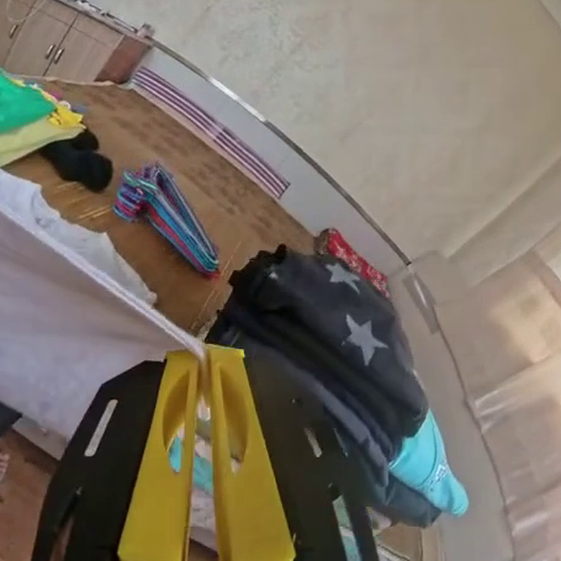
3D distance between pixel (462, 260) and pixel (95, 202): 2.407 m
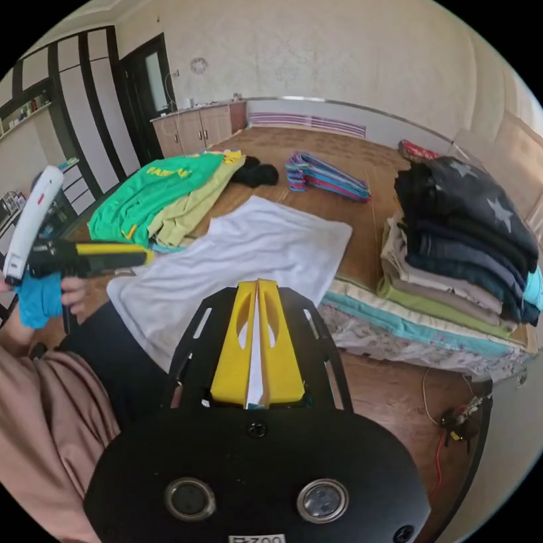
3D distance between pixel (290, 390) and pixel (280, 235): 0.538 m
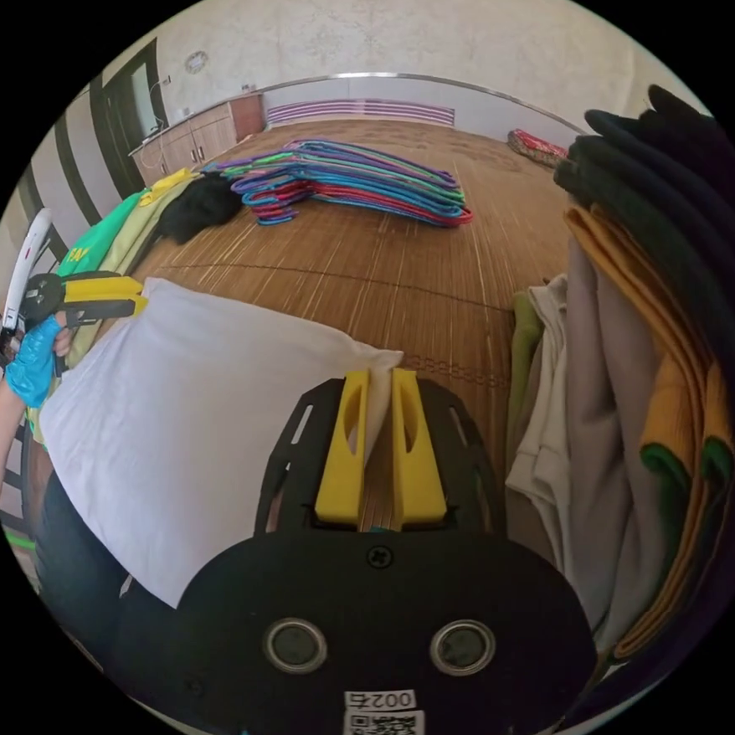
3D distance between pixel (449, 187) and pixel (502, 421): 0.283 m
